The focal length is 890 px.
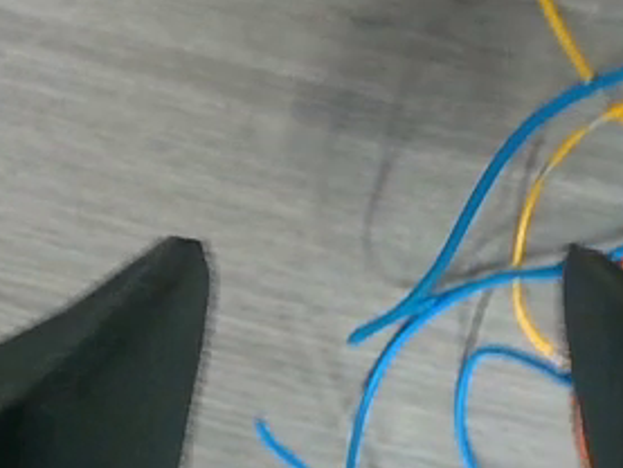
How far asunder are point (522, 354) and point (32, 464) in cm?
13.0

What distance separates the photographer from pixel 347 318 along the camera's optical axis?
19.5cm

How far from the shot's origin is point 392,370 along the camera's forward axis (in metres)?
0.201

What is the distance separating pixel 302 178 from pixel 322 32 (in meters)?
0.031

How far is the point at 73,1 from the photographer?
0.168 meters

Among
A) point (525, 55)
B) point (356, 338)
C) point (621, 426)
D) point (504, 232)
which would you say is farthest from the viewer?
point (356, 338)

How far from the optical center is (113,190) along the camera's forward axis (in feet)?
0.621

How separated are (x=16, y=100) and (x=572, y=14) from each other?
4.34 inches

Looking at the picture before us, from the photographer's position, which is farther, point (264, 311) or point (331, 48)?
point (264, 311)

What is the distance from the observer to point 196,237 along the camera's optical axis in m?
0.191

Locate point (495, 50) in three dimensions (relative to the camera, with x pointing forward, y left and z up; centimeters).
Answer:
(15.7, -3.4, 3.3)

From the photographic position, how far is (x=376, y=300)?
0.191m

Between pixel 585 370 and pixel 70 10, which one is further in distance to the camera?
pixel 70 10

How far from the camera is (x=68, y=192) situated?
19.2cm

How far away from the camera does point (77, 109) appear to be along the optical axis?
181mm

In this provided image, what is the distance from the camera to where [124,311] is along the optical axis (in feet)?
0.363

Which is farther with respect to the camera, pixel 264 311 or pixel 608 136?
pixel 264 311

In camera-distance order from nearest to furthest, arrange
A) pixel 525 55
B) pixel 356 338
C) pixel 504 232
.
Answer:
pixel 525 55 → pixel 504 232 → pixel 356 338

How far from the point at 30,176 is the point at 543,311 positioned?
111 millimetres

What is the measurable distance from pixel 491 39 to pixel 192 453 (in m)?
0.129

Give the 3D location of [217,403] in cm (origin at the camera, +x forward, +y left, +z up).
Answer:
(21.6, 2.2, -4.0)

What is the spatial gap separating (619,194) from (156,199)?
0.094 m

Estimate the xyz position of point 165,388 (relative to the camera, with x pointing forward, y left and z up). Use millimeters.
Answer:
(126, 20, -21)
